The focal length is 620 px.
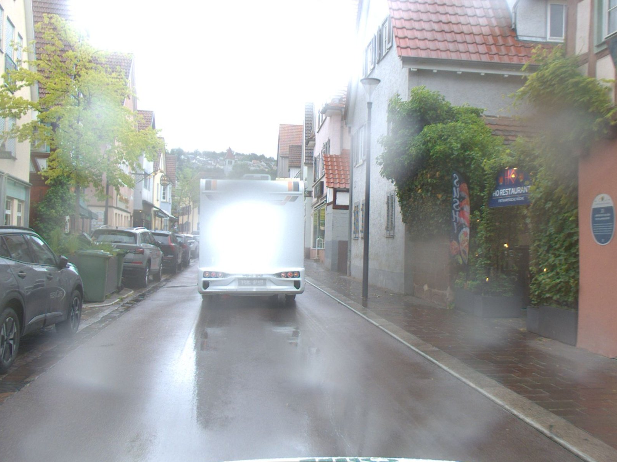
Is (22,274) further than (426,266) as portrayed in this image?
No

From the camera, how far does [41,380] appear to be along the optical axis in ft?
22.5

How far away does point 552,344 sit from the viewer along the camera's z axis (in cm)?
878

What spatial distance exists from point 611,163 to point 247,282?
7245 millimetres

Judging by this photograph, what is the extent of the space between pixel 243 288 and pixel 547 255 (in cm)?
600

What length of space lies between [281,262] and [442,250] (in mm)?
3572

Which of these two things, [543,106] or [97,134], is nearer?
[543,106]

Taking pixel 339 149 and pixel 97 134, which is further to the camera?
pixel 339 149

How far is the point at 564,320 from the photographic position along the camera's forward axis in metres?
9.01

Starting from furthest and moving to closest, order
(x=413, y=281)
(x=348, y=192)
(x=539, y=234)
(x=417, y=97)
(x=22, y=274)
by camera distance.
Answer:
(x=348, y=192), (x=413, y=281), (x=417, y=97), (x=539, y=234), (x=22, y=274)

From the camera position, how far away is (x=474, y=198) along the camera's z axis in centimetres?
1253

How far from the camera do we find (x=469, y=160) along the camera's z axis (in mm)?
12351

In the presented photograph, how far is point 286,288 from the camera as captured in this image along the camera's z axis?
12.8m

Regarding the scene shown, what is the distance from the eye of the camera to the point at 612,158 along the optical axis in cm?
789

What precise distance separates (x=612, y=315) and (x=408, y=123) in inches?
273

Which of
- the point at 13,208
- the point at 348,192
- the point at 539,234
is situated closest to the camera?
the point at 539,234

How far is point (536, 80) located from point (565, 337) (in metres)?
3.54

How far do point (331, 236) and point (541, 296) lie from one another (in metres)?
19.0

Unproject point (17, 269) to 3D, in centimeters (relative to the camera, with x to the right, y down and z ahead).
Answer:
(-305, 39, 659)

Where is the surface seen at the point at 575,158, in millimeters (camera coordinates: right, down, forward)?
(3785, -977, 8768)

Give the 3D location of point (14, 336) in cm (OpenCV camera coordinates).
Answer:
(-298, 102, 637)

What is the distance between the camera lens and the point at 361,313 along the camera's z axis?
40.1 ft

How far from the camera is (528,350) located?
323 inches
